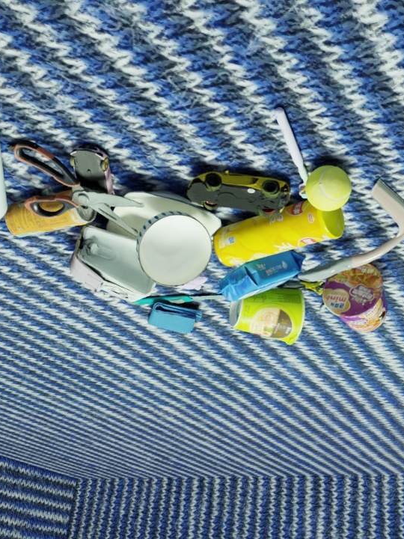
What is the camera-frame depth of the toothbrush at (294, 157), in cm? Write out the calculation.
Edges: (277, 106), (306, 196)
Real size across the line of sight ≈ 13.1 cm
Size in pixels = sqrt((306 - 277)^2 + (196 - 106)^2) = 95 px
Focal length ≈ 690 px
Depth = focal length * real size / size in pixels = 690 * 13.1 / 95 = 95.1 cm
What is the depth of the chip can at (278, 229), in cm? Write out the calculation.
Edges: (213, 248), (343, 213)
Real size across the line of sight ≈ 21.4 cm
Size in pixels = sqrt((343 - 213)^2 + (248 - 213)^2) = 135 px
Depth = focal length * real size / size in pixels = 690 * 21.4 / 135 = 109.4 cm
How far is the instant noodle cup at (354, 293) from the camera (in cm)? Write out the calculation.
Edges: (365, 264), (364, 332)
Real size across the line of sight ≈ 12.3 cm
Size in pixels = sqrt((365 - 364)^2 + (332 - 264)^2) = 68 px
Depth = focal length * real size / size in pixels = 690 * 12.3 / 68 = 124.8 cm
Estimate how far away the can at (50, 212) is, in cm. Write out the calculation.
Edges: (6, 226), (92, 210)
Real size across the line of sight ≈ 14.2 cm
Size in pixels = sqrt((92 - 6)^2 + (226 - 210)^2) = 87 px
Depth = focal length * real size / size in pixels = 690 * 14.2 / 87 = 112.6 cm
